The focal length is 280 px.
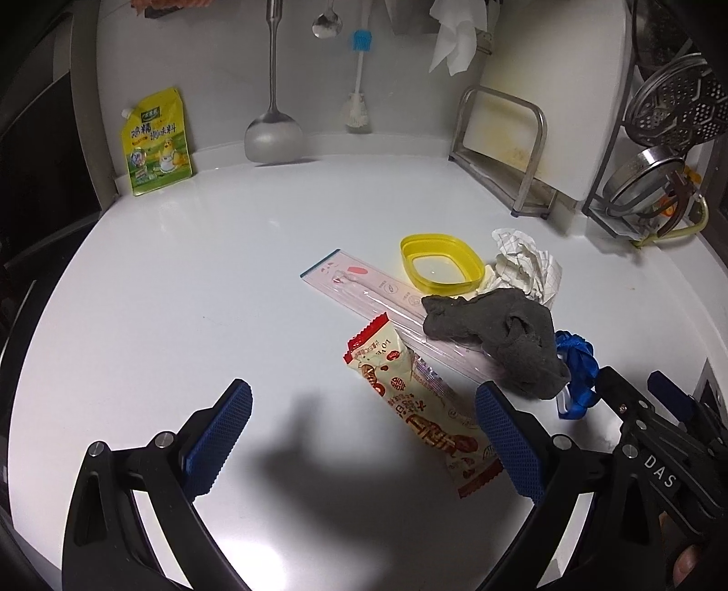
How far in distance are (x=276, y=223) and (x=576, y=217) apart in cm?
42.1

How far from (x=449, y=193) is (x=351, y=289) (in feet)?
0.815

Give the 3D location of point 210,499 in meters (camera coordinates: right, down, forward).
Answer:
(-0.088, 0.112, 0.112)

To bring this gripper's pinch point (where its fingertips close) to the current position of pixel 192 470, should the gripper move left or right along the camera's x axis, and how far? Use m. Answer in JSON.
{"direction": "left", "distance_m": 0.048}

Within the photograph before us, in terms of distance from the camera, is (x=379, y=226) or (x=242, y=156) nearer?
(x=379, y=226)

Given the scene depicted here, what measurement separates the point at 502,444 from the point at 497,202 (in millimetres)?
391

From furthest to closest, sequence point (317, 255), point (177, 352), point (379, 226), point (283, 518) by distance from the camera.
point (379, 226)
point (317, 255)
point (177, 352)
point (283, 518)

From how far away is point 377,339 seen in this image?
168 mm

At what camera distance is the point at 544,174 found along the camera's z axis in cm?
28.3

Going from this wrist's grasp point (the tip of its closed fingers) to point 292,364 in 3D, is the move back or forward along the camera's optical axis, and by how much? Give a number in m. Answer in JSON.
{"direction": "forward", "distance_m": 0.048}

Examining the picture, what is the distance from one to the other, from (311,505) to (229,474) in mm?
51

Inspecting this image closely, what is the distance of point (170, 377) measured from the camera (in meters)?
0.159

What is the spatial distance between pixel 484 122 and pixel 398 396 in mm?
462

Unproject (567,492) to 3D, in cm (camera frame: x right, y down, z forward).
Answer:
(4.9, 4.6, 4.2)

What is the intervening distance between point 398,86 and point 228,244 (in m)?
0.391

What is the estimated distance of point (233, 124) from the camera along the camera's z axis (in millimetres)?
358

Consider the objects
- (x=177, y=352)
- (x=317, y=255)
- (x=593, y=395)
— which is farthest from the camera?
(x=317, y=255)

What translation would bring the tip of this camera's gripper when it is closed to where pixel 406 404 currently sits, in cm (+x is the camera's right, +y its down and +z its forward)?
(2.3, 2.0, 1.3)

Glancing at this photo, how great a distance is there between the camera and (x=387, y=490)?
0.130 m

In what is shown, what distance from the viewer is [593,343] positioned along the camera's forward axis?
0.207m

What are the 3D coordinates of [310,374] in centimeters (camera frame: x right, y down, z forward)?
(-3.5, 4.5, 17.5)

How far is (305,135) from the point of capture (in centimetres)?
40.7

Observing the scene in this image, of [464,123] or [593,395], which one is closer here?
[593,395]

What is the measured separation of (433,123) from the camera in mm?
439

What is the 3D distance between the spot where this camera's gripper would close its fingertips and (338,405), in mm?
45

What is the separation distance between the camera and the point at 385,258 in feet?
0.843

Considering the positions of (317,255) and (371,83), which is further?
(371,83)
